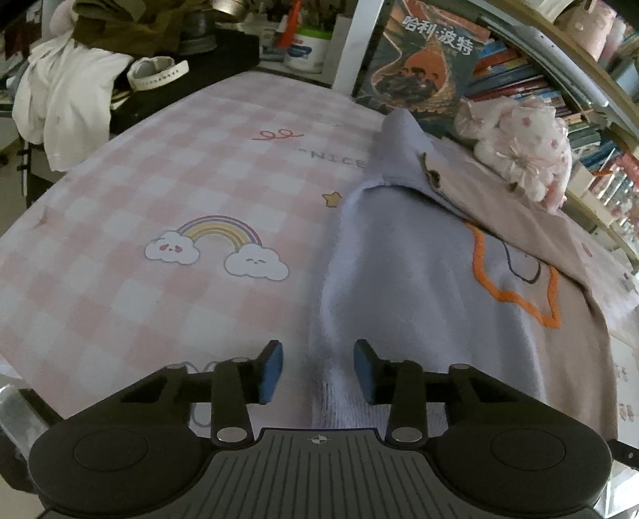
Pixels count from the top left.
Report the depth value at the upright book at (423, 68).
Options: 38.0 cm | 25.7 cm
38.0 cm

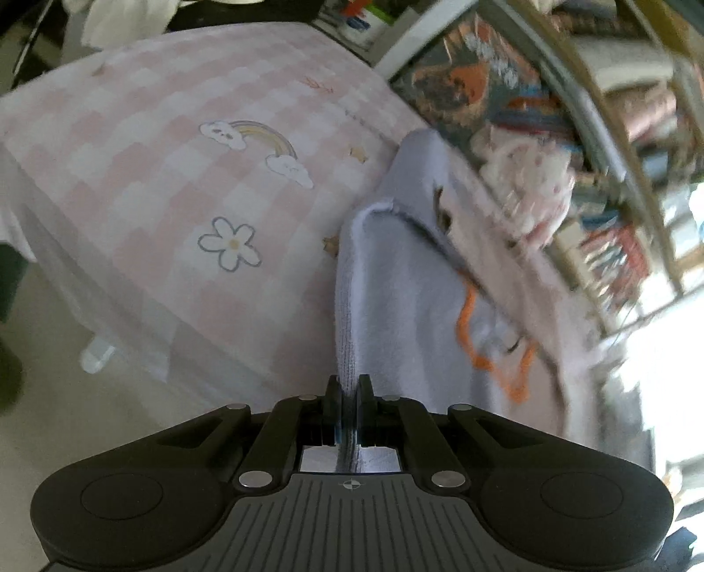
Report the depth value at the tabletop at (145, 185).
Options: 8.9 cm | 16.4 cm | 4.8 cm
16.4 cm

